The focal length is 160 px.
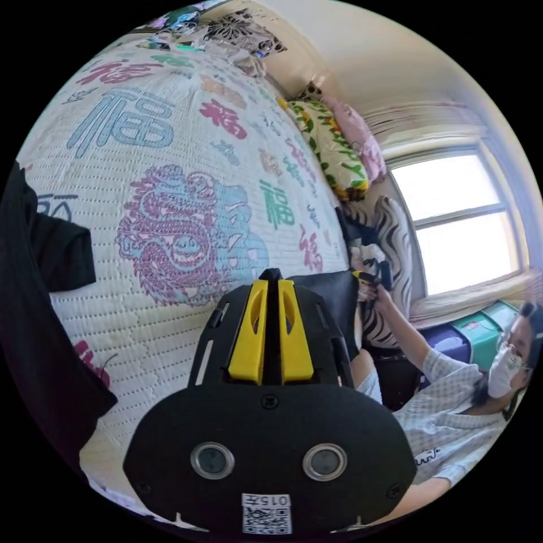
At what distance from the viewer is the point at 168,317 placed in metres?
0.128

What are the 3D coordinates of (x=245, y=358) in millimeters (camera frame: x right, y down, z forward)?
(-13, 37, 67)

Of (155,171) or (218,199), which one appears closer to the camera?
(155,171)

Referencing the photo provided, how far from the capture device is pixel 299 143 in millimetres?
645

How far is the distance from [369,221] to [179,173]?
1302mm

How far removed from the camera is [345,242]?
0.846m

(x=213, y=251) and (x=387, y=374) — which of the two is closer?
(x=213, y=251)

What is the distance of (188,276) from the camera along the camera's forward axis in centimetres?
15.2

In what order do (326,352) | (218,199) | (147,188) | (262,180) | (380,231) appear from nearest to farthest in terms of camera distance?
(326,352), (147,188), (218,199), (262,180), (380,231)

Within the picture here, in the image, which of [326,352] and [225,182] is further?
[225,182]

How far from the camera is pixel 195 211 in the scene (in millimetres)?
169

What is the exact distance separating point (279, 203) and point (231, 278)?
0.214 meters

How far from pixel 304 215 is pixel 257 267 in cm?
25.5

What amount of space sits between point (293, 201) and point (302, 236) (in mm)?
99

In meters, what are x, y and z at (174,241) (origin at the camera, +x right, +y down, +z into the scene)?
(-0.104, -0.038, 0.145)

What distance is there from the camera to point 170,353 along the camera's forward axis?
4.79 inches

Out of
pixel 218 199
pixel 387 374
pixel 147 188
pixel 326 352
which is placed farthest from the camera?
pixel 387 374

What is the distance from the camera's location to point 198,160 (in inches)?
7.04

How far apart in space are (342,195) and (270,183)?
3.494 ft

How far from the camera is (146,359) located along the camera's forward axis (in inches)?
4.03

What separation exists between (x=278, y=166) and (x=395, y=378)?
122.8 cm

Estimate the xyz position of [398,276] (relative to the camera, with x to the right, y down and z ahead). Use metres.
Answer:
(0.751, -0.007, 0.788)

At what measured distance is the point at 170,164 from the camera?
14.5 centimetres
